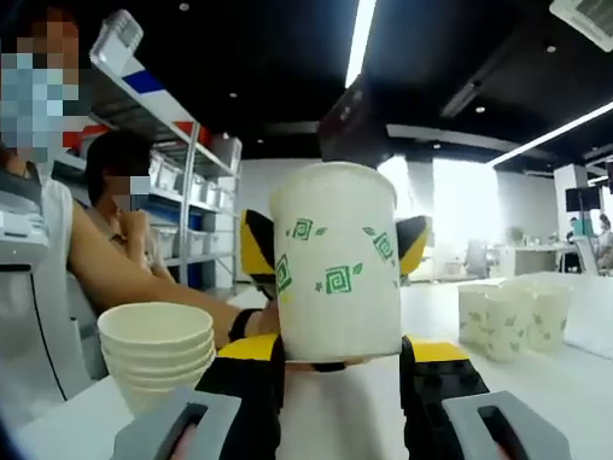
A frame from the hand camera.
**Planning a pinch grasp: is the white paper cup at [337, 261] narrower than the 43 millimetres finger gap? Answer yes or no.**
no

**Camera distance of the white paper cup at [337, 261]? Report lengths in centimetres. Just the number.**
10.2

